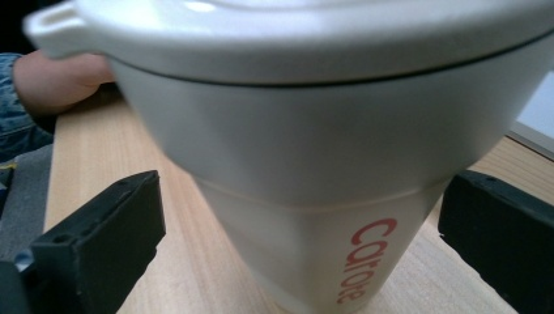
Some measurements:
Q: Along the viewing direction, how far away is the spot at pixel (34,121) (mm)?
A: Around 264 millimeters.
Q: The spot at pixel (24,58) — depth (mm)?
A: The spot at pixel (24,58) sits about 246 millimeters away.
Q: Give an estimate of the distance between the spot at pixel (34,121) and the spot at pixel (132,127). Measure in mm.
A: roughly 95 millimeters
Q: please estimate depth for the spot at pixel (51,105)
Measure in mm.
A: Close to 257 millimeters.
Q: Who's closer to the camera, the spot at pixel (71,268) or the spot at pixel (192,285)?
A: The spot at pixel (71,268) is closer.
